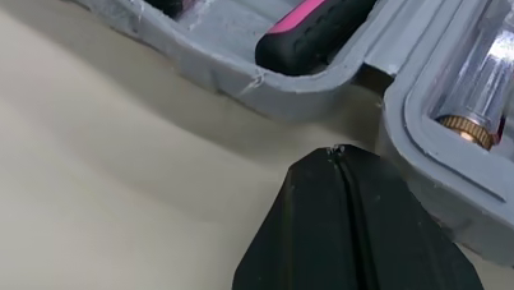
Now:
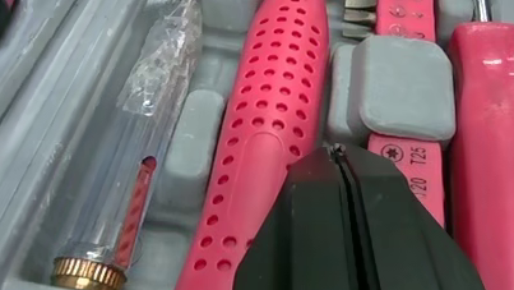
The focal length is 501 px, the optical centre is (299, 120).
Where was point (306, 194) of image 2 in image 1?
on the gripper
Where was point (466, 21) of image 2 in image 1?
out of view
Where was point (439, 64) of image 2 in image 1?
out of view
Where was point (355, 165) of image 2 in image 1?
on the gripper
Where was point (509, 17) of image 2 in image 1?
out of view
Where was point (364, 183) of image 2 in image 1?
on the gripper
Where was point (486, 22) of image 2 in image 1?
out of view
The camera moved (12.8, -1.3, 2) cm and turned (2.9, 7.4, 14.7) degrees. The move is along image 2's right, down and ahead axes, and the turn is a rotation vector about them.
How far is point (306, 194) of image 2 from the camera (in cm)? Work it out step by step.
Same point in image 1: it moves with the camera, so can't triangulate
Depth ≈ 7.5 cm
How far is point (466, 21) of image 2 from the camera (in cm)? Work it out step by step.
Same point in image 1: out of view, so can't triangulate
Depth ≈ 14.0 cm
